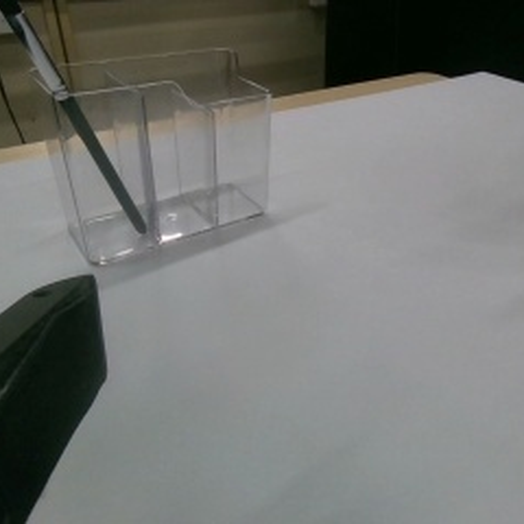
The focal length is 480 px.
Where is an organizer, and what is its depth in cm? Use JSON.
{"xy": [177, 114], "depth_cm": 26.1}
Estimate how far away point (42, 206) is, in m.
0.339
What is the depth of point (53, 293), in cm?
7.9
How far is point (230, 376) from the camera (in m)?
0.219
